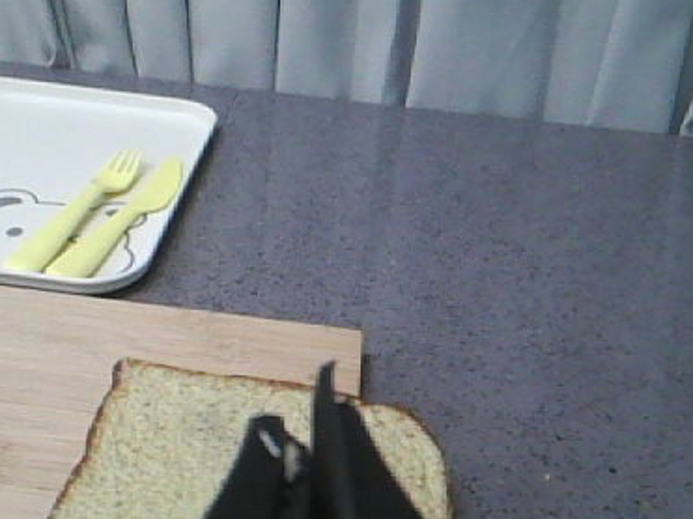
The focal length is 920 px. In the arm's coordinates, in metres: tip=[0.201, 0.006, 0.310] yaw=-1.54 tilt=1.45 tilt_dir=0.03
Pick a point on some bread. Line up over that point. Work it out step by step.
Bread: at (169, 428)
Where the gripper would land: below the image
Gap right in the image ≈ -0.047 m
Gap up in the image ≈ 0.203 m
Image right, in the arm's axes = (cos(yaw), sin(yaw)) = (cos(-1.54), sin(-1.54)) = (0.031, -1.000)
Image up, in the arm's axes = (-sin(yaw), cos(yaw)) = (1.000, 0.031)
Move = gap right * image right + gap up * image up = -0.047 * (0.031, -1.000) + 0.203 * (1.000, 0.031) = (0.202, 0.053) m
New position = tip + move = (0.201, 0.006) + (0.202, 0.053) = (0.403, 0.059) m
Distance to move = sqrt(0.202^2 + 0.053^2) = 0.209 m
Already lined up (within 0.02 m)? 0.209 >= 0.02, so no
